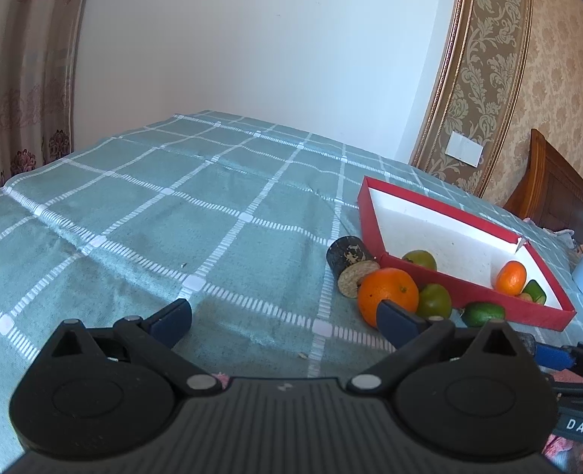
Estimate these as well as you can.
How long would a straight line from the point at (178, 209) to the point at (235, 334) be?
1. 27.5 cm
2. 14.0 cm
2

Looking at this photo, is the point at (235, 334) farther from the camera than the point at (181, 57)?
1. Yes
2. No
2

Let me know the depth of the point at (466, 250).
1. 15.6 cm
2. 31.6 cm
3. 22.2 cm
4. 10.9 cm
2

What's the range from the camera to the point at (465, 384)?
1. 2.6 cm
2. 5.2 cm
2

